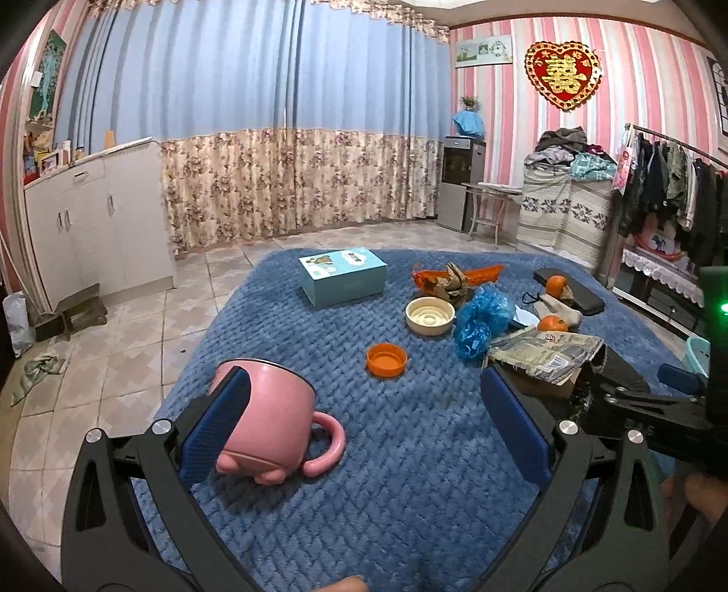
If the pink mug were pulled directly toward the orange lid, would it move to the right or left in the image?
1: left 2: right
Answer:
2: right
To push the pink mug closer to the orange lid, which way in the camera image should the gripper shove it, left or right?
1: left 2: right
Answer:
2: right
If the camera's view of one object were obstructed by the other after lining them up, which would be doing the obstructing, the pink mug or the orange lid?
1: the orange lid 2: the pink mug
Answer:
2: the pink mug
